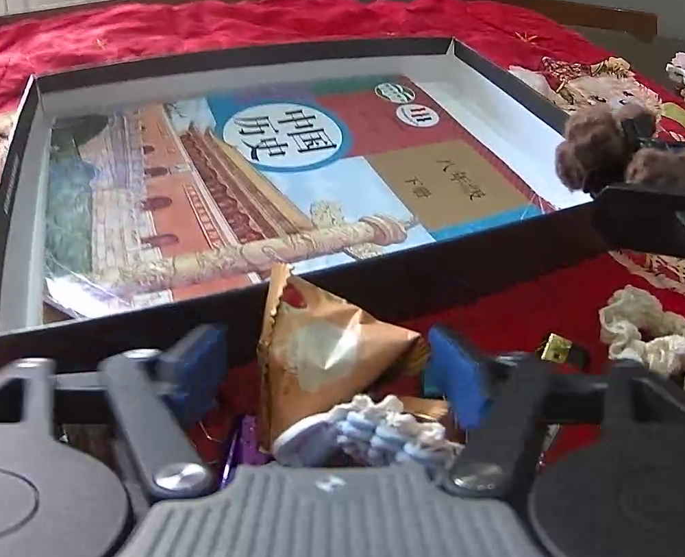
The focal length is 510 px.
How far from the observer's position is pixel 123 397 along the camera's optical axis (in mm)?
84

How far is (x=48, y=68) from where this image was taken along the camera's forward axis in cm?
35.1

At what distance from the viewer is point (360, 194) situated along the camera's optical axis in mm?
265

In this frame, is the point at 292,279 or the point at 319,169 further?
the point at 319,169

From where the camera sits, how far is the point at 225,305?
16.3 centimetres

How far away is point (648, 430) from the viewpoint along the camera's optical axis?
0.067m

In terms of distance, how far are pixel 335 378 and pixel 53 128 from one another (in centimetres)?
25.4

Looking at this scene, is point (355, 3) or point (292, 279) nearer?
point (292, 279)

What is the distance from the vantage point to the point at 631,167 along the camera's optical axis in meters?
0.131

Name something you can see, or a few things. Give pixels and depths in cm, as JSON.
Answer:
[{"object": "black box", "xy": [9, 183], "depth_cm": 20.2}, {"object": "textbook", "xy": [270, 176], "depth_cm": 26.9}, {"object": "tan snack packet", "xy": [331, 354], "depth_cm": 14.5}]

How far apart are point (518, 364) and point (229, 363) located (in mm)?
113

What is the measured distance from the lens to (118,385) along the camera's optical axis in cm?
8.9

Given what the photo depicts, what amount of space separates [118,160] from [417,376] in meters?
0.209

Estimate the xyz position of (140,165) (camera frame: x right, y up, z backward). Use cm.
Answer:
(-11.3, 6.1, -26.3)

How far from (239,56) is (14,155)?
0.552 feet

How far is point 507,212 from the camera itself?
0.876 feet

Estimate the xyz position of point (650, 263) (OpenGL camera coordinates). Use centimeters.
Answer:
(17.5, 0.3, -25.3)
